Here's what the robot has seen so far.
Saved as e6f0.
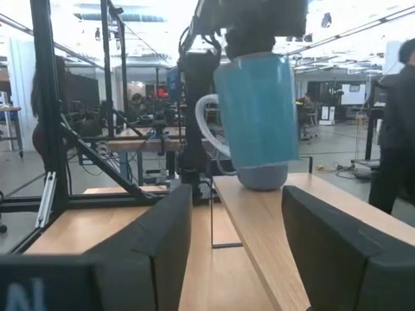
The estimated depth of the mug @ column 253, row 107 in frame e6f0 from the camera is twelve inches.
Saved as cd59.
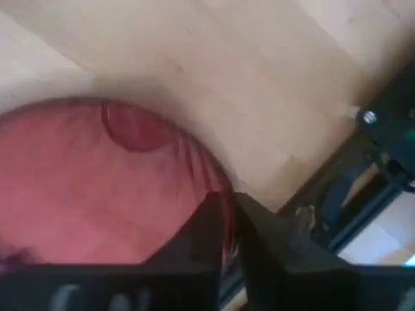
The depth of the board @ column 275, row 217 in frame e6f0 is fourteen inches.
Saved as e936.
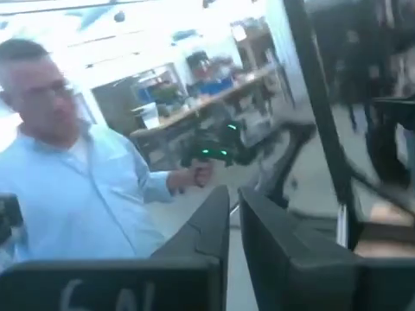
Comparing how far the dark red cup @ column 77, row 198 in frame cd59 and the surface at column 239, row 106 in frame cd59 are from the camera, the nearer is the dark red cup @ column 77, row 198 in frame cd59.
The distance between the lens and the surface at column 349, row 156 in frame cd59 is ten inches.
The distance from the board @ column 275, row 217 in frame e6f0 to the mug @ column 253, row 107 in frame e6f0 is six inches.
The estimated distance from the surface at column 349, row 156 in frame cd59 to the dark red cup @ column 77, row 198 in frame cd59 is nine inches.
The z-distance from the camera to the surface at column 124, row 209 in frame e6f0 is thirty-one inches.
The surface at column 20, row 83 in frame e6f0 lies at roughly one hundred ninety-two inches from the camera.
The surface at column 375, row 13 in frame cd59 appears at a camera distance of nine inches.
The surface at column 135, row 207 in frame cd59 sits eight inches from the camera.
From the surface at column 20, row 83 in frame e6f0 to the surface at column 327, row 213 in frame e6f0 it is two hundred thirty-five inches.
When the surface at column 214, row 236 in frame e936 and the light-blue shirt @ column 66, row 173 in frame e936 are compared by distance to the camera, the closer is the surface at column 214, row 236 in frame e936.
